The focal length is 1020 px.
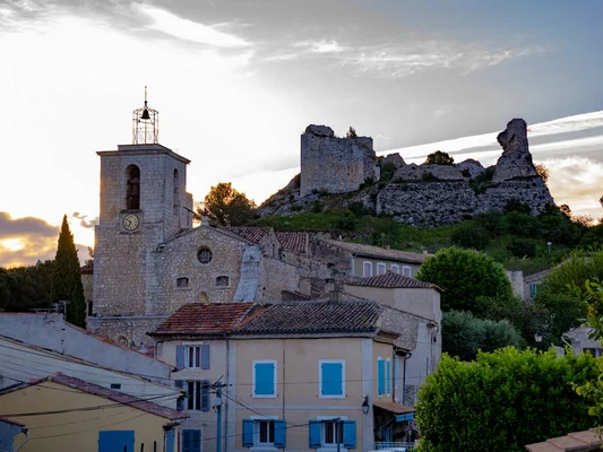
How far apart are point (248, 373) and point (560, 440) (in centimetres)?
2188

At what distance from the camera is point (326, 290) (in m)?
50.6

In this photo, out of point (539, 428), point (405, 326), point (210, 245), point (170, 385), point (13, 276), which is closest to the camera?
point (539, 428)

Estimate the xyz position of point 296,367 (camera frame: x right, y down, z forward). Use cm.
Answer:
(-17, 527, 3791)

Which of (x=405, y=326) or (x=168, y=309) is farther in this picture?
(x=168, y=309)

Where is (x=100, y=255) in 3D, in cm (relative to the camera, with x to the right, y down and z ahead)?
(-1162, 173, 5898)

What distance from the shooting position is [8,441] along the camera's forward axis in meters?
24.8

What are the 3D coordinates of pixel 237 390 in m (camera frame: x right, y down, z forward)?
(-2.43, 6.21, 38.51)

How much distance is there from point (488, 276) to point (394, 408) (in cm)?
2746

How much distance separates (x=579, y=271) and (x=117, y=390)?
141 ft

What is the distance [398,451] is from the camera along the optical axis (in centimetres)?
3343

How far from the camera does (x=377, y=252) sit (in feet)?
231

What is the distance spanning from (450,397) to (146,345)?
96.7 ft

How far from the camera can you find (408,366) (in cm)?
4517

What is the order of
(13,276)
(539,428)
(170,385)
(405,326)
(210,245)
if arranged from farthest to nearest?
(13,276), (210,245), (405,326), (170,385), (539,428)

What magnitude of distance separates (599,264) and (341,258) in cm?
1694

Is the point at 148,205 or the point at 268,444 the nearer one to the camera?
the point at 268,444

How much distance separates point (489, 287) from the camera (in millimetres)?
63486

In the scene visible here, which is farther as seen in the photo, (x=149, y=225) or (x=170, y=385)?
(x=149, y=225)

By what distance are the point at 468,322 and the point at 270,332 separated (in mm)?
17517

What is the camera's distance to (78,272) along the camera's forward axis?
56.1 m

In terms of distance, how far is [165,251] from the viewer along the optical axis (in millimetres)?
57530

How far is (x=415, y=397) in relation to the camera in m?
44.9
